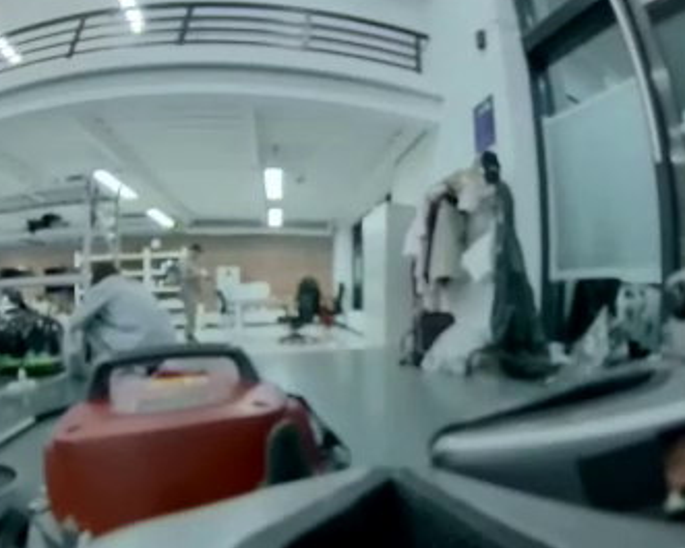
| depth to the point at (489,391) | 5 feet |
| depth of the point at (472,220) | 8 feet |
| distance camera to the point at (431,32) | 11 feet |
| nearer item, the point at (375,79) vs the point at (582,125) | the point at (582,125) |
| real distance the point at (195,77) to the point at (582,125) | 11 feet |
| direct distance the point at (381,178)–the point at (489,391) | 15 feet |
| the point at (195,77) camera distance | 9 feet |
| the point at (381,178) z-depth | 17 feet |
